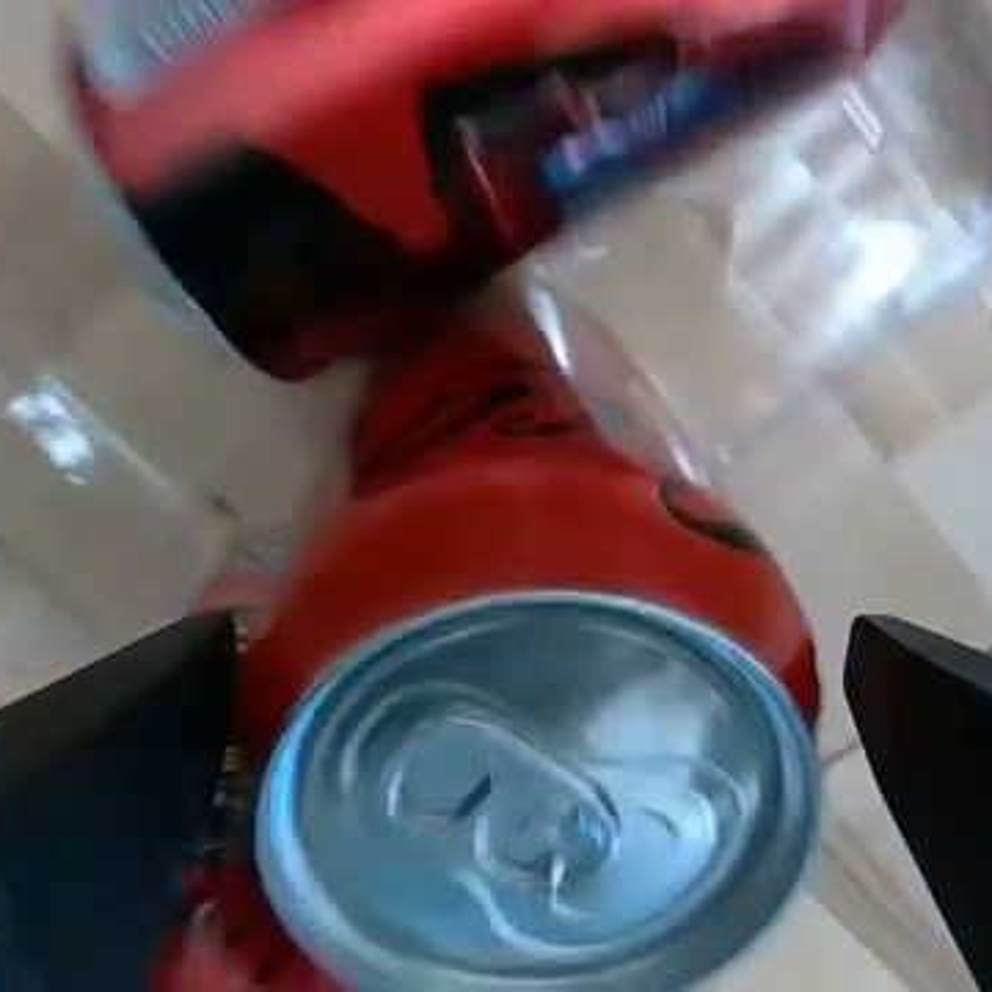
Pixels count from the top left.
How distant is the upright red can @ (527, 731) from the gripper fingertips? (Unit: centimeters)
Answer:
2.2 cm.
